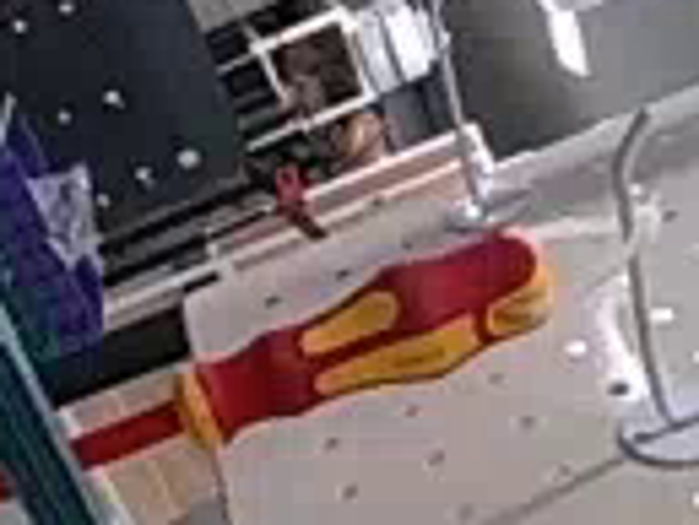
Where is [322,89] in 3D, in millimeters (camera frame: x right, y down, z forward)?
(-135, -733, 5103)

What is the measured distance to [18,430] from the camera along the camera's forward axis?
0.198 metres

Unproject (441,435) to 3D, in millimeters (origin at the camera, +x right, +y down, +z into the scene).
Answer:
(28, 56, 383)

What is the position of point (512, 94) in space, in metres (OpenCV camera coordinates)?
(0.704, -0.756, 5.612)

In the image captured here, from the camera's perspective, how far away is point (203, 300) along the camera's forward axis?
0.525 meters

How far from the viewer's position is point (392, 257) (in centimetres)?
49.5

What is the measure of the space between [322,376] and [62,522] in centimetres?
11.1

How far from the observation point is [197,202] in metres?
3.392

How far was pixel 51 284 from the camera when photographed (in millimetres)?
2454

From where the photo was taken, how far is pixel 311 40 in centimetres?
507.8

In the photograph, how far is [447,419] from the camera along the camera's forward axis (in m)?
0.390

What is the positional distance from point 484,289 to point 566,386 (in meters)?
0.095

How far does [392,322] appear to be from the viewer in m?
0.305

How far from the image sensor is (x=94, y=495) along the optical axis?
0.686ft
